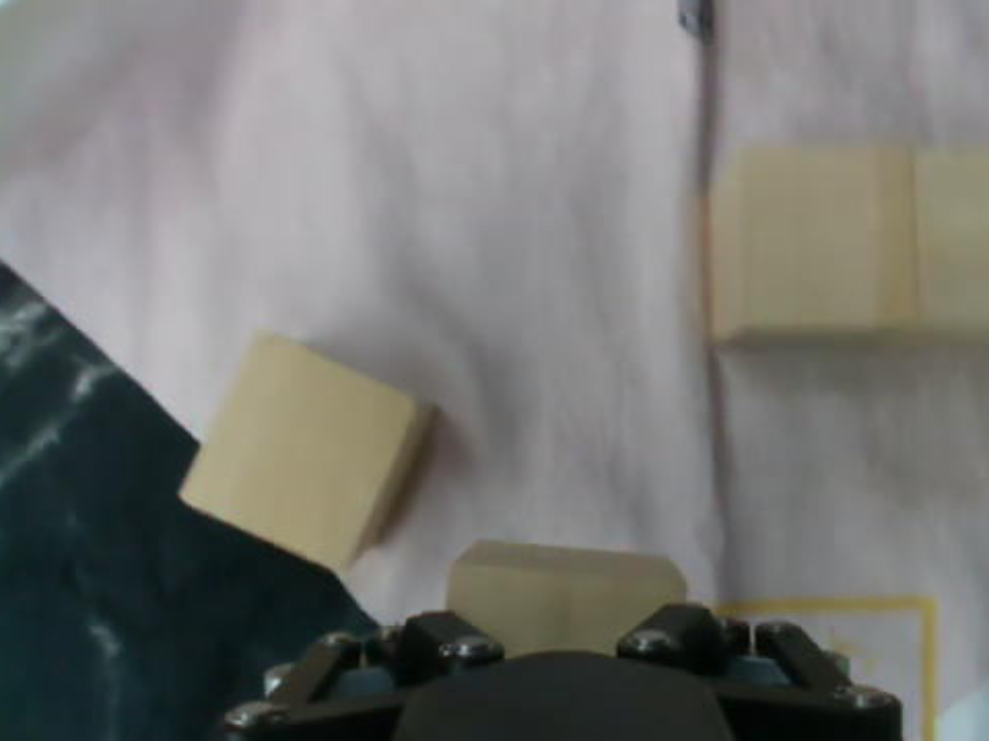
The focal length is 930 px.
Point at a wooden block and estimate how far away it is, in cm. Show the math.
Position in the image: (308, 451)
Edge pixels: (218, 413), (392, 493)
Size in the image = √((392 − 218)² + (493 − 413)²) = 192 px
True size ≈ 6.2 cm
Depth = focal length × true size / size in the image = 930 × 6.2 / 192 = 30.0 cm
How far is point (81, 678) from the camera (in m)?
0.355
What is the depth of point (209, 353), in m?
0.362
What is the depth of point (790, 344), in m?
0.360
